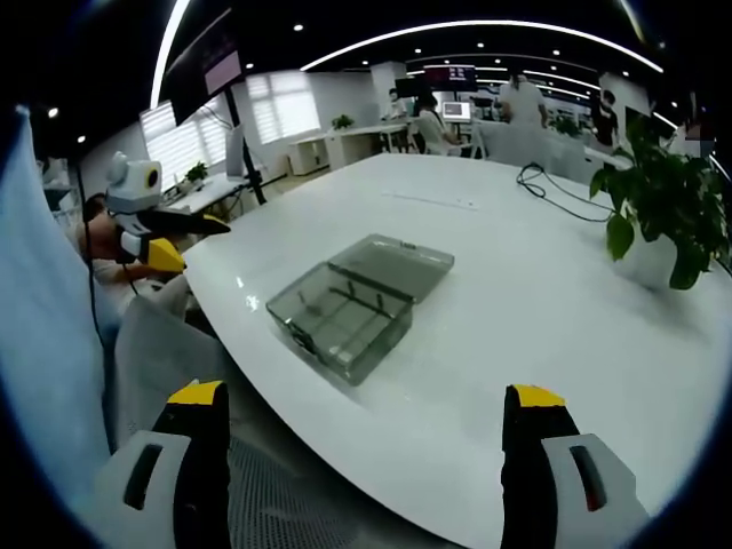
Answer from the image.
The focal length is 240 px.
Report the depth value at the spot at pixel (264,106). Measure in millimeters. No need to be exact.
3601
Report the depth value at the spot at pixel (427,229). Measure in millimeters. No need to be exact.
482
Report the depth value at the box at (341,320). Measure in millimeters. No need to be exact.
323
Report the depth value at the spot at pixel (294,235). Measure in millimeters. No need to be exact.
568
